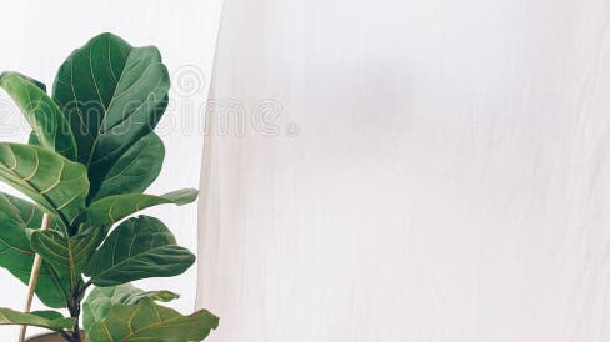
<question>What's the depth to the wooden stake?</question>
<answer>The depth is 1.46 m.</answer>
